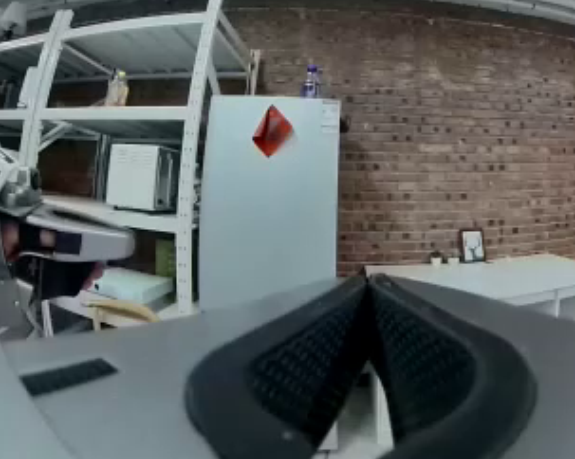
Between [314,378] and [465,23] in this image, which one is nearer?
[314,378]

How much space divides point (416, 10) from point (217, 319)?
213.0cm

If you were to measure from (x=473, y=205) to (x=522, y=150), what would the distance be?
520 millimetres

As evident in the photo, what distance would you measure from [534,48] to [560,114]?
1.772ft

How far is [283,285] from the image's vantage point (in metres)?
1.116

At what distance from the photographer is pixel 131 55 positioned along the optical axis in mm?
1431

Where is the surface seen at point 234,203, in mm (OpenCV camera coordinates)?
(-197, -90, 1107)

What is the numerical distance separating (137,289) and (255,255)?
1.809 feet

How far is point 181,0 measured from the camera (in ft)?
5.597

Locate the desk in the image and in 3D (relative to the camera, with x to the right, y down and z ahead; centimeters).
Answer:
(515, 277), at (103.6, 29.9, 113.9)

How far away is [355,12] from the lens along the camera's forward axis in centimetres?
148.8

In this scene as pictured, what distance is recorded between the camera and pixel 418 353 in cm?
8.3

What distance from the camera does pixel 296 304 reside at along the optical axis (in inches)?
3.94

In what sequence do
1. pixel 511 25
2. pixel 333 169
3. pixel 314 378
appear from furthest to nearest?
pixel 511 25
pixel 333 169
pixel 314 378

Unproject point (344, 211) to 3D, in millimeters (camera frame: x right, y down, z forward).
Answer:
(318, -96, 1645)

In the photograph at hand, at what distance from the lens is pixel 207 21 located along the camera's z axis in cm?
100.8

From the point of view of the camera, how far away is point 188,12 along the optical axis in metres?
1.702

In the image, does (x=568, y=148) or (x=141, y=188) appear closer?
(x=141, y=188)
